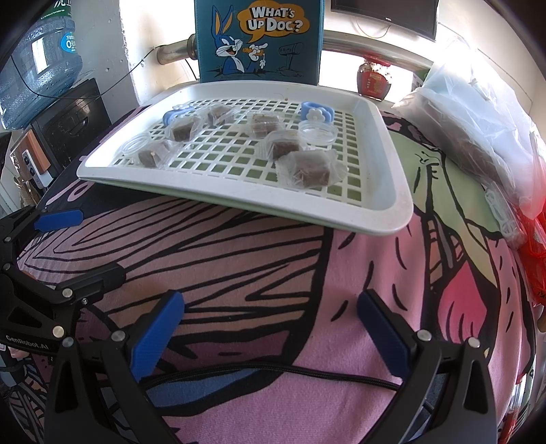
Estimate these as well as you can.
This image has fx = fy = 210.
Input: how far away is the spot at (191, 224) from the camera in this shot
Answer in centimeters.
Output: Approximately 14.6 centimeters.
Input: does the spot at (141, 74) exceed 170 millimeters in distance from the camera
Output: yes
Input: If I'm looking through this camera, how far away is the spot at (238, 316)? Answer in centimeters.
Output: The spot at (238, 316) sits about 10.8 centimeters away.
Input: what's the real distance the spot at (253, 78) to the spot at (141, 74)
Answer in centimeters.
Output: That's roughly 29.9 centimeters.
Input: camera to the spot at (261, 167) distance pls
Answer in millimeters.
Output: Looks like 164 millimeters.
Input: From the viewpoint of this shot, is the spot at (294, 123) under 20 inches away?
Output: yes
